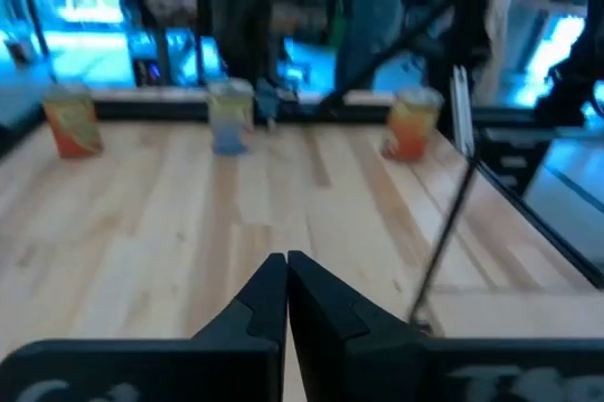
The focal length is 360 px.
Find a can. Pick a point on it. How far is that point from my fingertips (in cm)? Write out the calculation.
Where the fingertips would meet: at (285, 267), depth ≈ 11.0 cm
Can: at (67, 104), depth ≈ 49.7 cm
Forward = object depth − fingertip depth = 49.7 − 11.0 = 38.7 cm
Right of the fingertips ≈ -26.4 cm
Down from the fingertips ≈ -15.7 cm
Total distance = √(forward² + right² + down²) = √(38.7² + (-26.4)² + (-15.7)²) = 49.4 cm
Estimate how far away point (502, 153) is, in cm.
69.3
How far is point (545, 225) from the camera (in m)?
0.432
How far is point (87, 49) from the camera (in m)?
4.097
